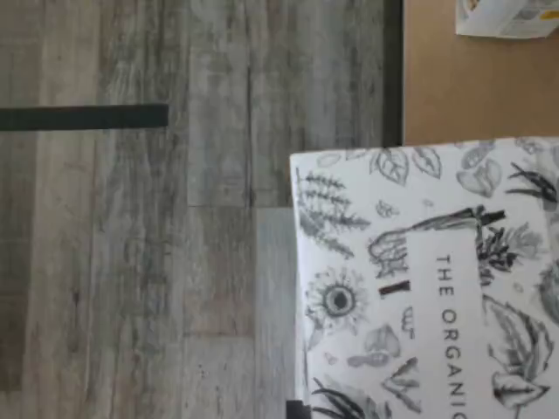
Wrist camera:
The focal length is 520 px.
Q1. what is distance of point (292, 323) to the camera
Answer in centimetres.
A1. 39.3

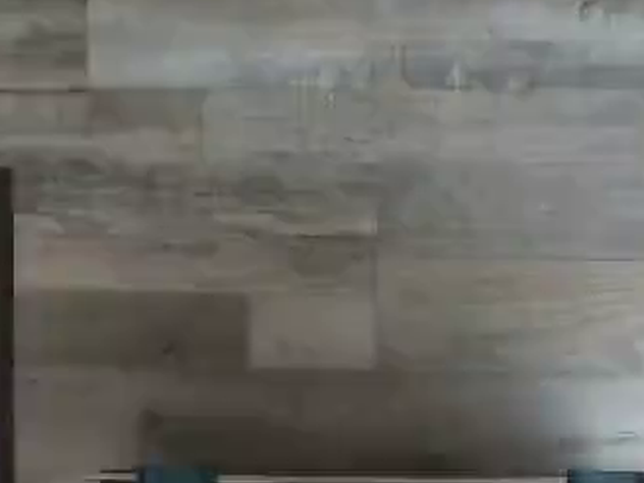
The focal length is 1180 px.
Q2. what is distance of point (601, 244) to the camera
Answer in centimetres.
A2. 98.7

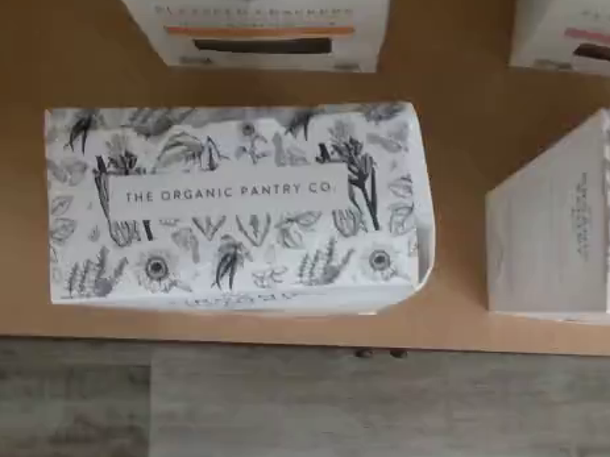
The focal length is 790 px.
Q3. what is distance of point (366, 28) to the camera
Answer in centimetres.
A3. 38.5

